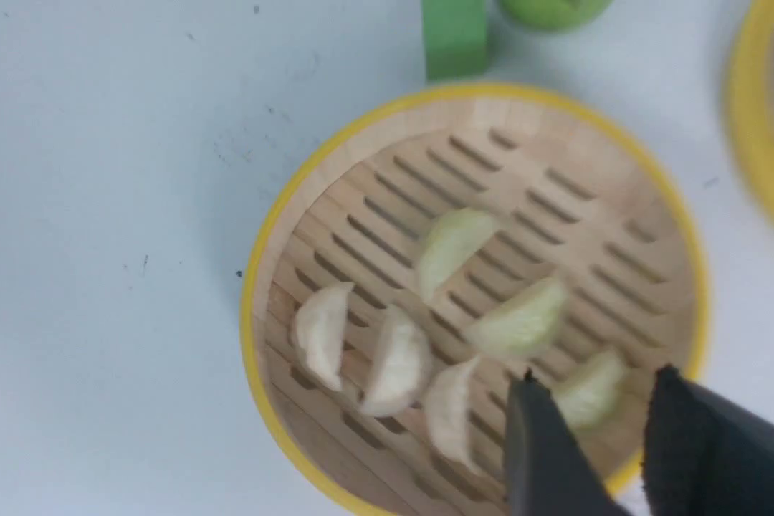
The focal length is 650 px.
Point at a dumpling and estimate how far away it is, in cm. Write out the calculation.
Location: (403, 359)
Opposite edges: (389, 415), (413, 321)
Apparent size = sqrt((413 - 389)**2 + (415 - 321)**2) = 97 px
Actual size ~ 4.8 cm
Depth = focal length * actual size / apparent size = 650 * 4.8 / 97 = 32.2 cm
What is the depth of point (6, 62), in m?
0.465
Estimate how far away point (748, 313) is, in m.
0.346
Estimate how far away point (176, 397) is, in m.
0.388
